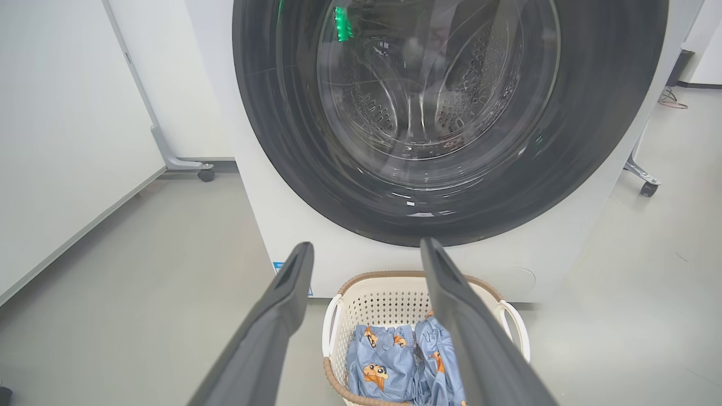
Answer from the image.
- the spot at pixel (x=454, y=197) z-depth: 0.42 m
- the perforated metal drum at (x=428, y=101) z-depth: 0.41 m
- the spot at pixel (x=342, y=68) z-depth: 0.37 m
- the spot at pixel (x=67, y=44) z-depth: 0.69 m
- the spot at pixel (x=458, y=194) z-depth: 0.42 m
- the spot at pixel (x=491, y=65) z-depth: 0.37 m
